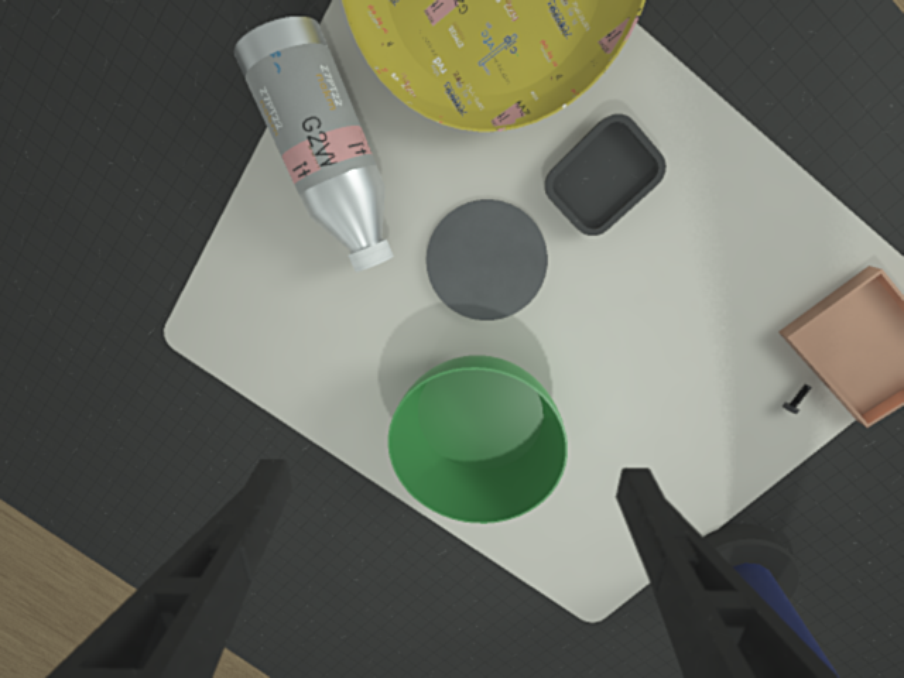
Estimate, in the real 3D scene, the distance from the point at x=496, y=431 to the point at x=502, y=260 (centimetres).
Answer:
14.8 centimetres
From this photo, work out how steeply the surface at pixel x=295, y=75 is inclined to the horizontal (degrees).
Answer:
21 degrees
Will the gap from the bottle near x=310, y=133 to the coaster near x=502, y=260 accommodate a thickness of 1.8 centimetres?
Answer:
yes
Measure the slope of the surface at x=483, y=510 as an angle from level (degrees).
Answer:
85 degrees
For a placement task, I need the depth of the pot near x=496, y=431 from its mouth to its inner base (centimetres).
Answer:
5.3 centimetres
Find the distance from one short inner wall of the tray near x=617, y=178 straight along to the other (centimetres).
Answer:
6.2 centimetres
